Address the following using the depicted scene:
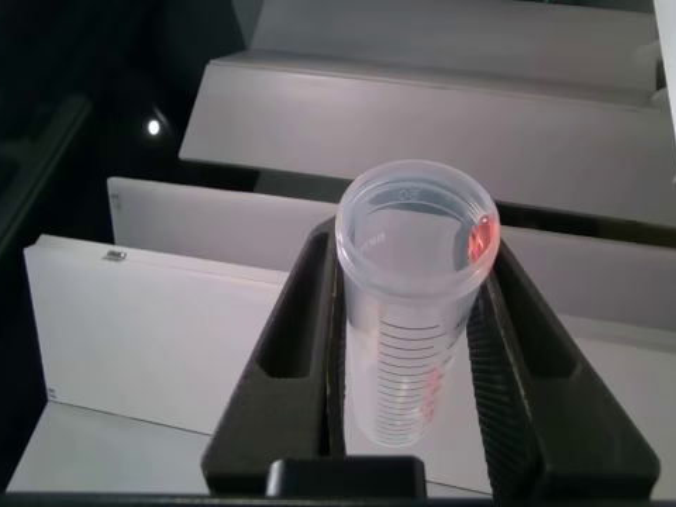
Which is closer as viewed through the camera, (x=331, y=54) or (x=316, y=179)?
(x=316, y=179)

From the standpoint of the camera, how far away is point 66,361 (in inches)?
44.25

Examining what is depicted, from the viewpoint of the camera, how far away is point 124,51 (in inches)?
110.46

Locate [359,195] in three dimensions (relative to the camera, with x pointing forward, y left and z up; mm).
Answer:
(103, -5, 13)

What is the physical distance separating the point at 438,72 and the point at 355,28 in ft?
1.76

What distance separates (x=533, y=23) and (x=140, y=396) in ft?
6.79

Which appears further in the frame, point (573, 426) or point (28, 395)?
point (28, 395)

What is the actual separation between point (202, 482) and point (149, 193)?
75.3cm

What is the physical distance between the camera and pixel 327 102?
5.385 ft

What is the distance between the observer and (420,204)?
10.6cm

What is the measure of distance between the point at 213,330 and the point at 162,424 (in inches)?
12.41

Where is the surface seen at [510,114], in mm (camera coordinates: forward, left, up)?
(1537, -595, 478)

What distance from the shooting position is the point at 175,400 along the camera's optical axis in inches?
42.57

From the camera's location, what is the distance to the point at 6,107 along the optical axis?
2.29 meters

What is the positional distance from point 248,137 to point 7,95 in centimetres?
148.2

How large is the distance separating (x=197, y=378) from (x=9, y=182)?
1.96 meters

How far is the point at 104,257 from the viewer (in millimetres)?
1027

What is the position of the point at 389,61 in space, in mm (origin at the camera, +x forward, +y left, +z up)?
(2010, -231, 855)

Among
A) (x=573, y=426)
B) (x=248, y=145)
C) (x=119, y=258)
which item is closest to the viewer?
(x=573, y=426)

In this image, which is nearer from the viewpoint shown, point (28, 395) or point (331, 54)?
point (331, 54)

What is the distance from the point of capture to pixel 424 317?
3.77 inches

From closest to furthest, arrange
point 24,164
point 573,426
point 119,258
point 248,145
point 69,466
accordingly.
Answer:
point 573,426
point 119,258
point 69,466
point 248,145
point 24,164

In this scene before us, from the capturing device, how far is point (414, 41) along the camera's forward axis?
201.9cm
